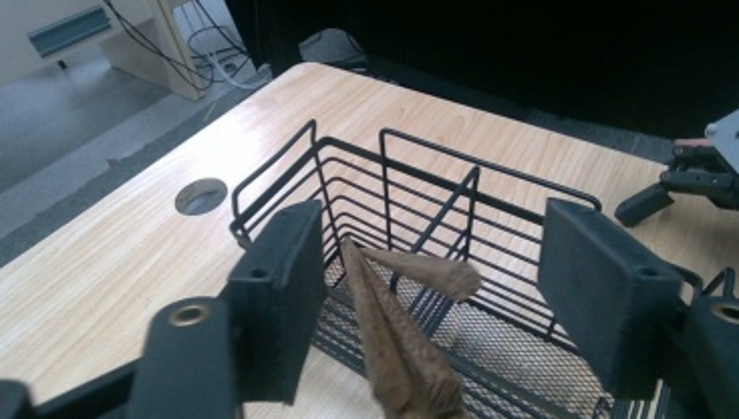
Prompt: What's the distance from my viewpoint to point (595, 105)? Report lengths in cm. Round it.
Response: 114cm.

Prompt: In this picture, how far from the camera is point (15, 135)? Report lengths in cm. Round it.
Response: 161cm.

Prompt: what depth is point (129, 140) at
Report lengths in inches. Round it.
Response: 60in.

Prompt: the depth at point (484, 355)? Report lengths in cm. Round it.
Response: 29cm.

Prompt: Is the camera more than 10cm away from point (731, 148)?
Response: Yes.

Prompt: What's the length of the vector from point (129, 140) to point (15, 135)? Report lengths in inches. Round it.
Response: 18in.

